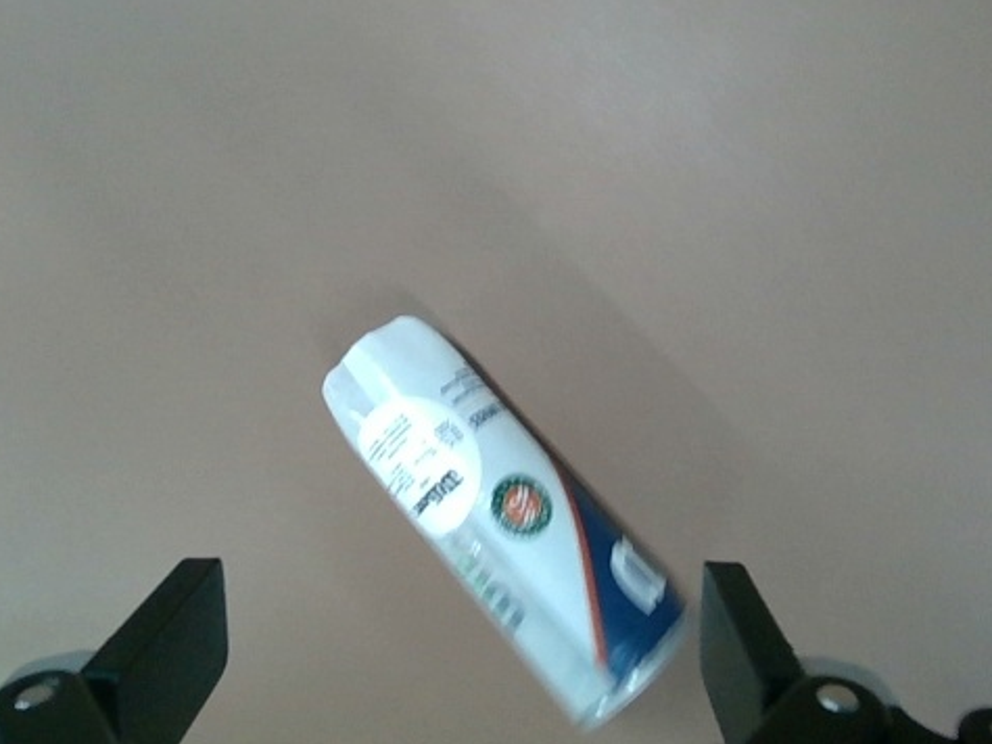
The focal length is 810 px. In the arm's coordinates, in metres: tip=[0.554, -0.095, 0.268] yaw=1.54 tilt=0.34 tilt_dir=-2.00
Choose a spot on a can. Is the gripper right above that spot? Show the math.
Can: pixel (587, 611)
Going straight down, the gripper lands at: (658, 442)
Error right in the picture ≈ -0.024 m
Error up in the picture ≈ -0.068 m
Picture right, in the arm's axes = (cos(yaw), sin(yaw)) = (cos(1.54), sin(1.54)) = (0.031, 1.000)
Picture up, in the arm's axes = (-sin(yaw), cos(yaw)) = (-1.000, 0.031)
Move = error right * picture right + error up * picture up = -0.024 * (0.031, 1.000) + (-0.068) * (-1.000, 0.031) = (0.067, -0.026) m
Goal = tip + move = (0.554, -0.095) + (0.067, -0.026) = (0.621, -0.121) m
Distance to move = sqrt(0.067^2 + (-0.026)^2) = 0.072 m
Lined up (within 0.02 m)? 0.072 >= 0.02, so no
